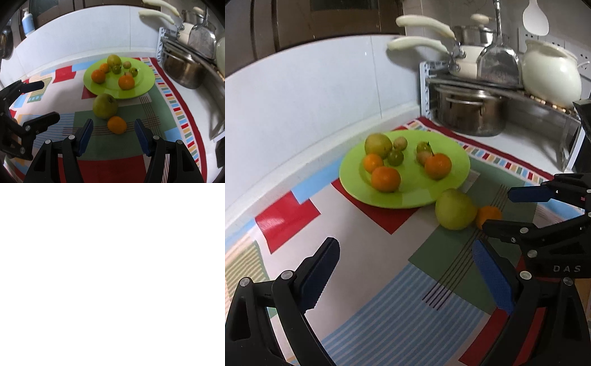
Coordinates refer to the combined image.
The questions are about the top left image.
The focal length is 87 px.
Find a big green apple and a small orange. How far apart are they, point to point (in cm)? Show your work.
Big green apple: pixel (105, 108), depth ≈ 14.9 cm
Small orange: pixel (116, 125), depth ≈ 14.1 cm
Offset across the image ≈ 3.4 cm
Depth offset = 14.9 - 14.1 = 0.8 cm
Total distance = √(offset across the image² + depth offset²) = √(3.4² + 0.8²) = 3.5 cm
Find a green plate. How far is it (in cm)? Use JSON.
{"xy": [144, 87], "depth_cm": 21.1}
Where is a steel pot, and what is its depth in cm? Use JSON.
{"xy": [184, 70], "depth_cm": 19.6}
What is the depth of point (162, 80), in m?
0.254
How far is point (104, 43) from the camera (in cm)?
29.6
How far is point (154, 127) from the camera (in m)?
0.156
